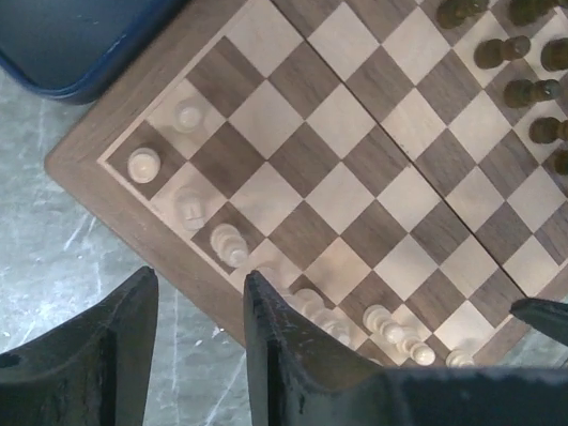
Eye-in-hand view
point (x=402, y=297) compared to point (x=91, y=106), nearer: point (x=91, y=106)
Euclidean point (x=402, y=297)–point (x=267, y=419): 8.5 inches
point (x=160, y=132) z distance from camera: 9.2 inches
Euclidean point (x=160, y=132)–point (x=91, y=106): 1.5 inches
point (x=267, y=419) range from camera: 3.4 inches
point (x=533, y=122) depth (from camera): 11.6 inches
camera-to-point (x=298, y=132) distance: 10.0 inches
measured depth of point (x=438, y=185): 11.2 inches
